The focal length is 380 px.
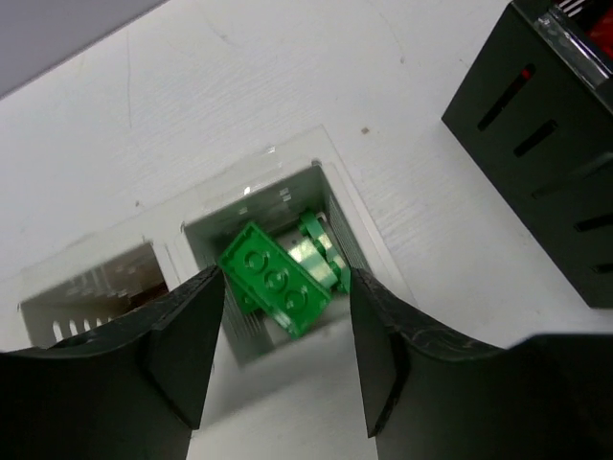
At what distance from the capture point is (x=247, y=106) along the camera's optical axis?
33.5 cm

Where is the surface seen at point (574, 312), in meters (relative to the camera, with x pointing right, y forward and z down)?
(0.209, 0.283, 0.060)

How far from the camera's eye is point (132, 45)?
1.167ft

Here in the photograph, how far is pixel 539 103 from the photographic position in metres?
0.211

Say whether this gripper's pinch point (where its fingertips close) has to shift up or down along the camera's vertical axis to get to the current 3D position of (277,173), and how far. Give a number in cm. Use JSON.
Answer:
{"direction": "up", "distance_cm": 4.6}

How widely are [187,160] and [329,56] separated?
158 millimetres

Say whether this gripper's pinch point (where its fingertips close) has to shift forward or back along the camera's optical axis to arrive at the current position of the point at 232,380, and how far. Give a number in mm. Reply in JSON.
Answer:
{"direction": "forward", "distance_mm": 21}

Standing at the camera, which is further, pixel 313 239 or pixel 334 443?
pixel 334 443

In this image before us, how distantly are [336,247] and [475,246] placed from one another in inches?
5.18

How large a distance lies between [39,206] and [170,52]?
186 mm

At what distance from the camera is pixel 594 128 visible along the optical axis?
189mm

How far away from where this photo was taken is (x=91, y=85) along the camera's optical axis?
1.156 feet

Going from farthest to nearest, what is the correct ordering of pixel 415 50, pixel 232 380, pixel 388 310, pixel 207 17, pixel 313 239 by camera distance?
pixel 207 17 → pixel 415 50 → pixel 313 239 → pixel 232 380 → pixel 388 310

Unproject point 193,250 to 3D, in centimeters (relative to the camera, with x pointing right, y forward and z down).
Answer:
(-5.2, 18.5, 0.8)

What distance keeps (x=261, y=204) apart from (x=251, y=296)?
55 mm

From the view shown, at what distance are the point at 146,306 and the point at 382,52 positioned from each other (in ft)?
1.037

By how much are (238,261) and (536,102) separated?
0.636 ft

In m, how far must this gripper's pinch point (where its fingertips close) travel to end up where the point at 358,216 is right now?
0.051

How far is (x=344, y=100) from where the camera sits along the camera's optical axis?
329 millimetres

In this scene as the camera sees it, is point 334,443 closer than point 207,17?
Yes

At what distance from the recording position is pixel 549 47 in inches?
7.33

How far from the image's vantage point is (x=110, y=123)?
0.344 metres

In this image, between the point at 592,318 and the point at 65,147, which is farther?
the point at 65,147

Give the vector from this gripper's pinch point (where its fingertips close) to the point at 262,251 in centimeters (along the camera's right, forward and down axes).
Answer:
(-1.6, 6.7, -0.6)

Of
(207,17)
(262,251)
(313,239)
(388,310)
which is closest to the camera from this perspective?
(388,310)

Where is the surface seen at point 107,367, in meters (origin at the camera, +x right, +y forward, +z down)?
(-0.032, 0.062, 0.022)

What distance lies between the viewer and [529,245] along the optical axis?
294 millimetres
